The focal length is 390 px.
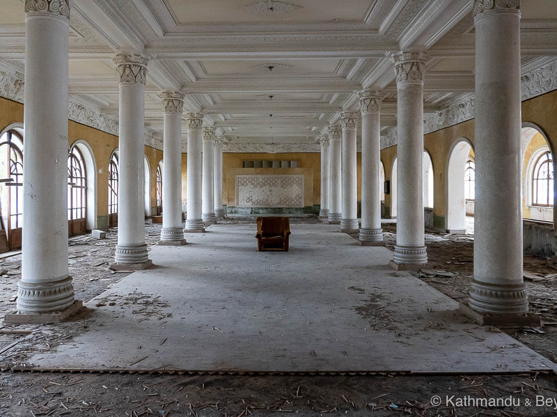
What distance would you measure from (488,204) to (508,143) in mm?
803

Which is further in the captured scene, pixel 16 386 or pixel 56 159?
pixel 56 159

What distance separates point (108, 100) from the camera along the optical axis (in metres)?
15.2

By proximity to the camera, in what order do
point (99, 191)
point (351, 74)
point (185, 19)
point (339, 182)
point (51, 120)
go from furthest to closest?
1. point (339, 182)
2. point (99, 191)
3. point (351, 74)
4. point (185, 19)
5. point (51, 120)

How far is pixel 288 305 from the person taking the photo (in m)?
5.89

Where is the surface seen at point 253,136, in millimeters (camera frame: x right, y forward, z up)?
(-1635, 25320, 4662)

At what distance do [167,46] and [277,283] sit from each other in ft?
18.5

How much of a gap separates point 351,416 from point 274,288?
3917mm

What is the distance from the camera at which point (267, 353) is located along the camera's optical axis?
4.12 meters

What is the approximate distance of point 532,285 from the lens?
24.3ft

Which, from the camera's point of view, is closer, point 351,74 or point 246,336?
point 246,336

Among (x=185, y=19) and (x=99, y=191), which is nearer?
(x=185, y=19)

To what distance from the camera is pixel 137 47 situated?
27.0 feet

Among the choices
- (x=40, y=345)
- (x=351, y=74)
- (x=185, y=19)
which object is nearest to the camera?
(x=40, y=345)

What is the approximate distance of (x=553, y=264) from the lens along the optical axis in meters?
9.71

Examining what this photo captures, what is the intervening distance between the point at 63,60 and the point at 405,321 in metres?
5.77

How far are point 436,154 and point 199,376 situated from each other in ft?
52.0

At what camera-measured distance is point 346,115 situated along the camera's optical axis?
15.6 meters

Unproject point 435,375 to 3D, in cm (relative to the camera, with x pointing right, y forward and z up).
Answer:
(147, 370, -156)

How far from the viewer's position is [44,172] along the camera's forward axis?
16.6ft

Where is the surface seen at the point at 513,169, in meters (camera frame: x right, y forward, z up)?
(3.02, 5.10, 0.50)

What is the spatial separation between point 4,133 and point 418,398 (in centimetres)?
1202

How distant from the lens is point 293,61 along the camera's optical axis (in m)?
10.3
